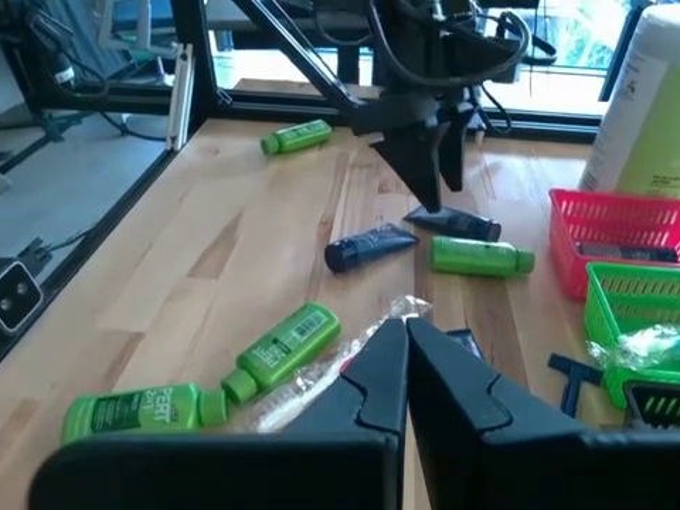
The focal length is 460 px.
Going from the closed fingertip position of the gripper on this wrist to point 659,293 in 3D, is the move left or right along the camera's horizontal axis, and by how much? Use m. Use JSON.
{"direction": "right", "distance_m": 0.252}

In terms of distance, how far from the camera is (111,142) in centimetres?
237.2

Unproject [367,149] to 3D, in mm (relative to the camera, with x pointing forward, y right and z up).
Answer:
(637, 39, 147)

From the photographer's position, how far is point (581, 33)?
2863 millimetres

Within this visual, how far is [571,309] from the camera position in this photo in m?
0.401

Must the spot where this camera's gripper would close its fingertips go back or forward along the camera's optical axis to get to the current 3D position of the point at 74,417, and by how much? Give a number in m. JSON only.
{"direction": "forward", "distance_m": 0.189}

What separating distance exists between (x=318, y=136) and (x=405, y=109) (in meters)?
0.343

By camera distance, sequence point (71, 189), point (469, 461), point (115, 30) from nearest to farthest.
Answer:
point (469, 461) < point (71, 189) < point (115, 30)

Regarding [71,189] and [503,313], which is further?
[71,189]

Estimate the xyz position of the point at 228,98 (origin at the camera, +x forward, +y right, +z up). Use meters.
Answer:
(0.712, -0.169, 0.240)

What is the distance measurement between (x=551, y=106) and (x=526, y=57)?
450 mm

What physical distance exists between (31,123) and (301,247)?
270.1 centimetres

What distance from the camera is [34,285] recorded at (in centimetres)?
38.6

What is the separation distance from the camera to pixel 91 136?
2426 mm

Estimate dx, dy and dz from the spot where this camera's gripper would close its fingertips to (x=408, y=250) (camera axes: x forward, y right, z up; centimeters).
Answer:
(35.8, 5.4, 2.3)

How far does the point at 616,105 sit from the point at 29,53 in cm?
78.0

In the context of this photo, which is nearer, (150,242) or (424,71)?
(424,71)

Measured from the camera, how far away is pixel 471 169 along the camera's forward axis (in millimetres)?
598

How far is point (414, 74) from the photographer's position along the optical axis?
1.098 ft

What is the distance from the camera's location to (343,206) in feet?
1.735

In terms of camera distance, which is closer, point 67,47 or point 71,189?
point 67,47

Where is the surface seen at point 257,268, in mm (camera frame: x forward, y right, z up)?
(444, -78, -13)

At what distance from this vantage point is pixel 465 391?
6.7 centimetres

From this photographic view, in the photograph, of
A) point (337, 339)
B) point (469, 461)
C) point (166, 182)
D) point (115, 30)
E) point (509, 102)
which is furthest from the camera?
point (115, 30)

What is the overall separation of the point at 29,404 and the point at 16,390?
0.061 ft

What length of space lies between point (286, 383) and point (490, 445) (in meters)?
0.290

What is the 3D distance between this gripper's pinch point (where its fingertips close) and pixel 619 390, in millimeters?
279
